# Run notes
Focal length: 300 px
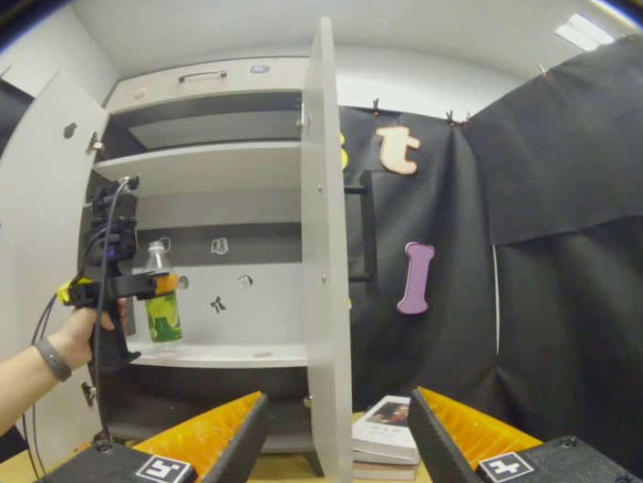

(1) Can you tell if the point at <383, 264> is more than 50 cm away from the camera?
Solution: Yes
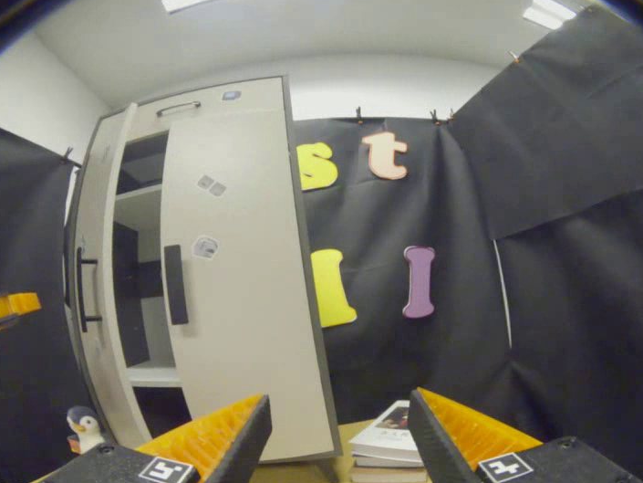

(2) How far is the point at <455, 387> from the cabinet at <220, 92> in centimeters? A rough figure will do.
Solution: 137
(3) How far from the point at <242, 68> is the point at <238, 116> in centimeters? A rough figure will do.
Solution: 154
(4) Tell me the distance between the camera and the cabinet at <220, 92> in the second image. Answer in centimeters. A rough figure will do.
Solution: 62
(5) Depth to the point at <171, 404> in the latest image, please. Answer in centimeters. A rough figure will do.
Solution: 67
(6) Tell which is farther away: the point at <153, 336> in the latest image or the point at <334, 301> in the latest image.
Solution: point at <334, 301> in the latest image
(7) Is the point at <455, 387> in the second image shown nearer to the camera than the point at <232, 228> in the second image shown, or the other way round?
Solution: point at <232, 228> in the second image shown
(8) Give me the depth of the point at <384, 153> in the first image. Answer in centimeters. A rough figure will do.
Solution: 113
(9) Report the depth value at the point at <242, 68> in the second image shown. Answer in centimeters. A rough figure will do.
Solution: 165
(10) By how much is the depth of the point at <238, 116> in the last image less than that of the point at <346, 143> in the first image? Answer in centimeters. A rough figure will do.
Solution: 54
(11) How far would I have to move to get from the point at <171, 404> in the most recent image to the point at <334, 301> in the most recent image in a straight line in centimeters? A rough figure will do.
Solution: 68
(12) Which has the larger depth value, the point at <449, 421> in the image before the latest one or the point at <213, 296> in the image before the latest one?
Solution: point at <213, 296> in the image before the latest one
